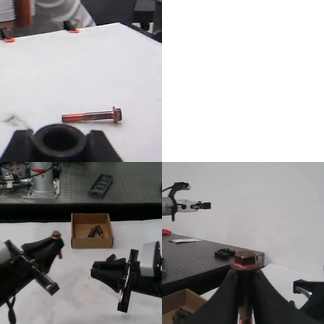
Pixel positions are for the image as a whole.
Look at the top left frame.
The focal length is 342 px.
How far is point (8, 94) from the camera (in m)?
0.477
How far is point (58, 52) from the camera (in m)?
0.628
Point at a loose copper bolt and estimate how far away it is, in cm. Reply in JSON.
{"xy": [91, 115], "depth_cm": 42.4}
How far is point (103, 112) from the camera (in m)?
0.426
